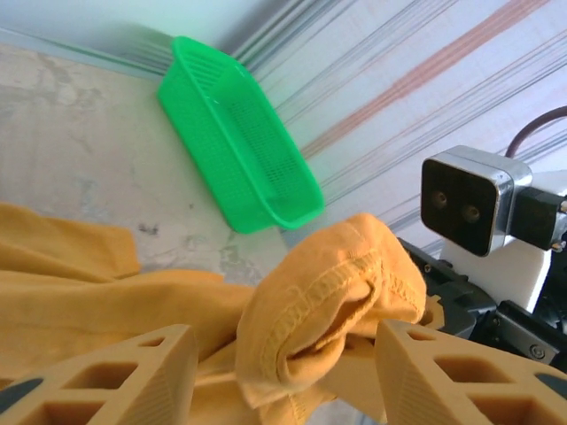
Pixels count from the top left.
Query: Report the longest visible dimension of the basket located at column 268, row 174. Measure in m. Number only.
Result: 0.357
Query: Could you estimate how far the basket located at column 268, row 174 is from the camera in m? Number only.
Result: 0.761
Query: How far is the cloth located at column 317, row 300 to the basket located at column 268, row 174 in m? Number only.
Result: 0.671
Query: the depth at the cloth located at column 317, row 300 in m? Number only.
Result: 0.099
